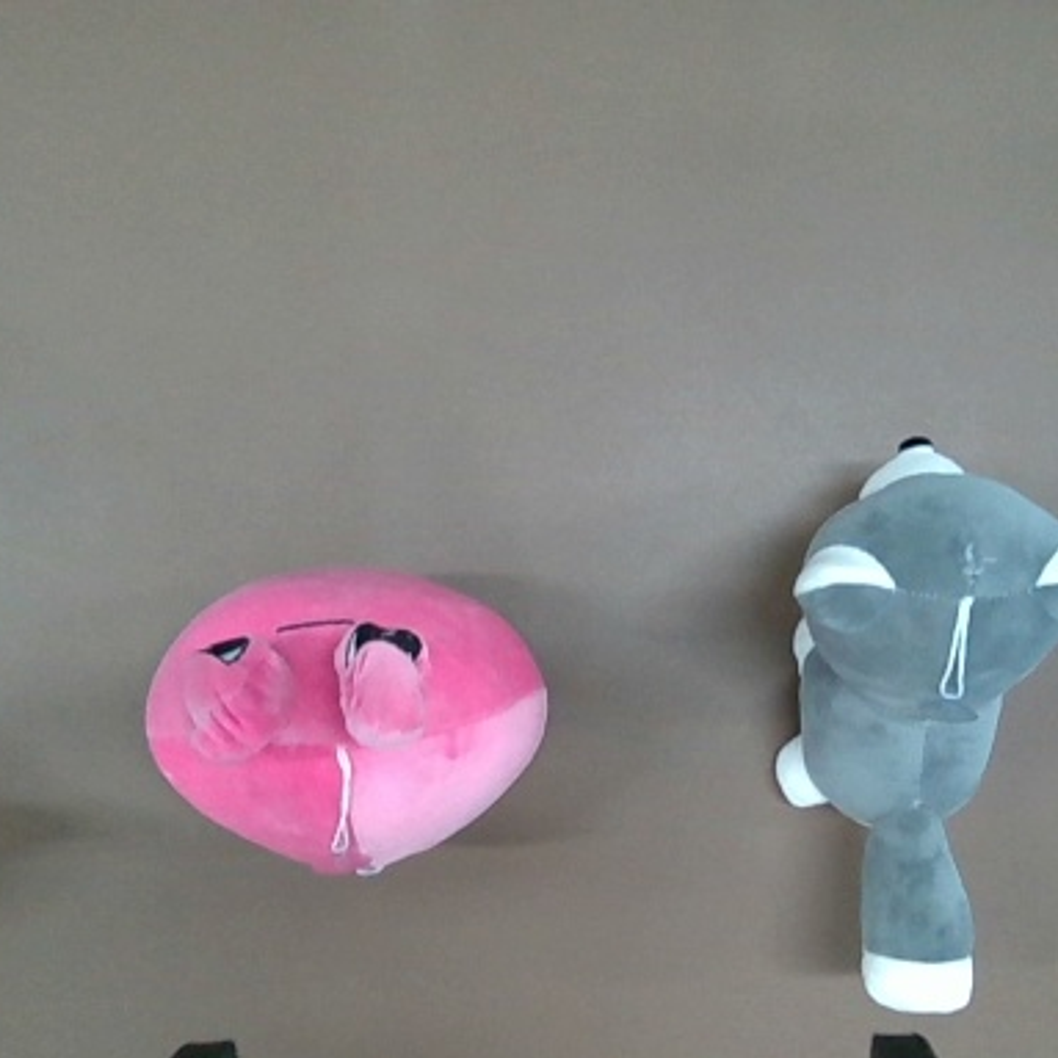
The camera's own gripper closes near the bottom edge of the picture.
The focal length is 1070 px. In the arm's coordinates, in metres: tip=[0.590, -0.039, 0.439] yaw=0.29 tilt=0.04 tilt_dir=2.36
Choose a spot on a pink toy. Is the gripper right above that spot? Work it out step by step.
Pink toy: pixel (341, 716)
Going straight down, the gripper lands at: (616, 708)
Offset right in the picture ≈ -0.110 m
Offset up in the picture ≈ 0.017 m
Picture right, in the arm's axes = (cos(yaw), sin(yaw)) = (cos(0.29), sin(0.29)) = (0.958, 0.286)
Picture up, in the arm's axes = (-sin(yaw), cos(yaw)) = (-0.286, 0.958)
Move = offset right · picture right + offset up · picture up = -0.110 · (0.958, 0.286) + 0.017 · (-0.286, 0.958) = (-0.110, -0.015) m
Goal = tip + move = (0.590, -0.039) + (-0.110, -0.015) = (0.480, -0.054) m
Distance to move = √((-0.110)² + (-0.015)²) = 0.111 m
Lined up (within 0.02 m)? 0.111 ≥ 0.02, so no
